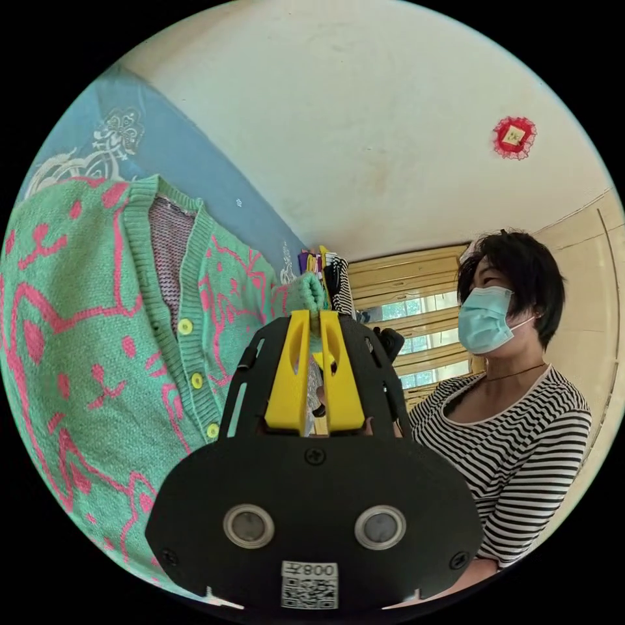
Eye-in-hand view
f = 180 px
Operator: From the camera, how far is the spot at pixel (391, 454)? Reply in plain English.
Robot: The depth of the spot at pixel (391, 454) is 4.5 centimetres.
Operator: i need the depth for the spot at pixel (340, 389)
Reply in plain English.
Robot: The picture puts the spot at pixel (340, 389) at a depth of 7.3 centimetres.
Operator: Tell me: the spot at pixel (361, 418) or the spot at pixel (416, 466), which is nearer the camera? Reply in plain English.
Robot: Weighing the spot at pixel (361, 418) against the spot at pixel (416, 466) for camera distance, the nearer is the spot at pixel (416, 466).
Operator: The spot at pixel (391, 454) to the spot at pixel (355, 407), how far? Reply in plain English.
Robot: distance from the spot at pixel (391, 454) to the spot at pixel (355, 407) is roughly 2.4 centimetres
